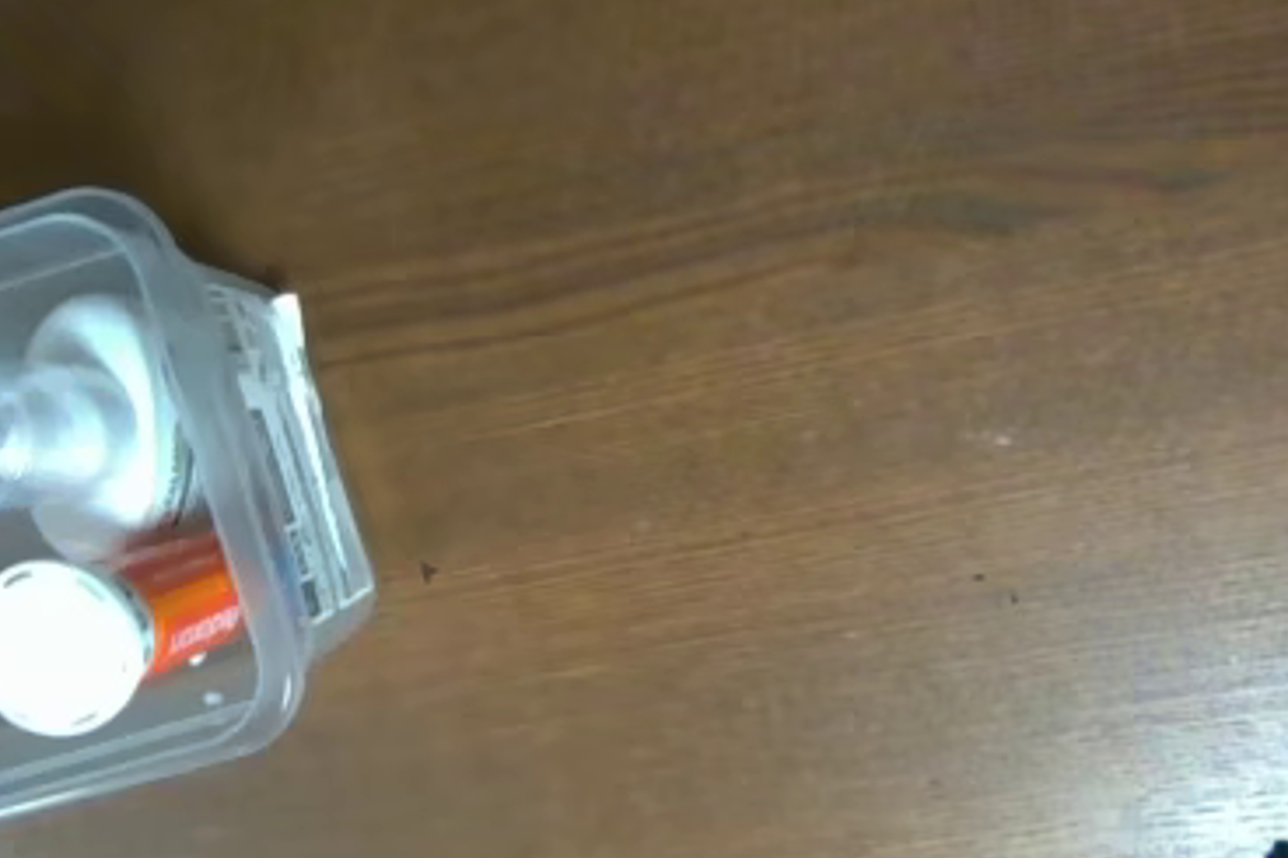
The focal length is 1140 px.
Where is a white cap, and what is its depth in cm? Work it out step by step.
Position in the image: (57, 639)
Opposite edges: (28, 731), (83, 568)
Size in pixels = sqrt((83 - 28)^2 + (731 - 568)^2) = 172 px
Real size: about 3.5 cm
Distance = focal length * real size / size in pixels = 1140 * 3.5 / 172 = 23.2 cm
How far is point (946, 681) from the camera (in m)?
0.34
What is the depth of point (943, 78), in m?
0.32
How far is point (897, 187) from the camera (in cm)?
32.6
